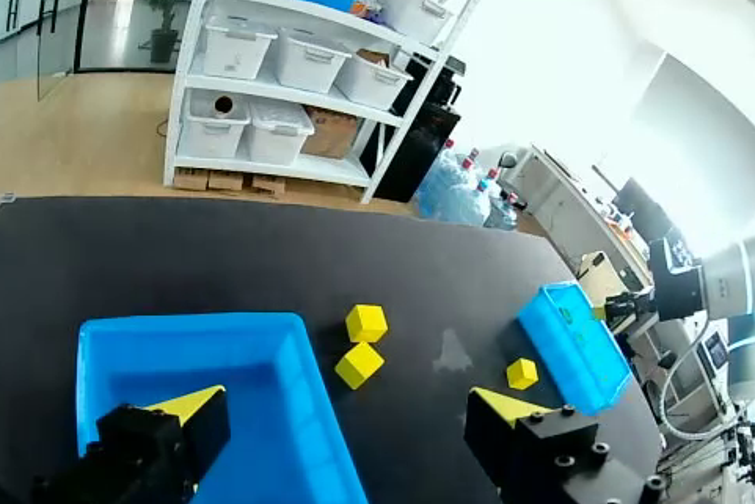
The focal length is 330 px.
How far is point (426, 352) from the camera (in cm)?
37.5
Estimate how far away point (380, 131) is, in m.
1.718
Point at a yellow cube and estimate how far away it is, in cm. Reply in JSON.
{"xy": [360, 360], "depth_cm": 30.0}
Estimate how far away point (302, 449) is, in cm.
24.0
